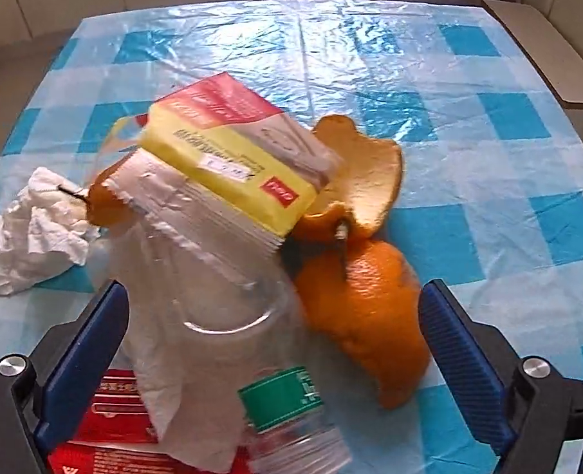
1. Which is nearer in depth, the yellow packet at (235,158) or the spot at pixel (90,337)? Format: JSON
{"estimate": "spot at pixel (90,337)"}
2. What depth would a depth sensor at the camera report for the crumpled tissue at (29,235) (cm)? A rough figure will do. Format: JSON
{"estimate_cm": 20}
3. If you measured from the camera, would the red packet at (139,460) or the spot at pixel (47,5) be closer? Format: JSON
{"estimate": "red packet at (139,460)"}
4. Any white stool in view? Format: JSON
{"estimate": false}
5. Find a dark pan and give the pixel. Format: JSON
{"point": null}
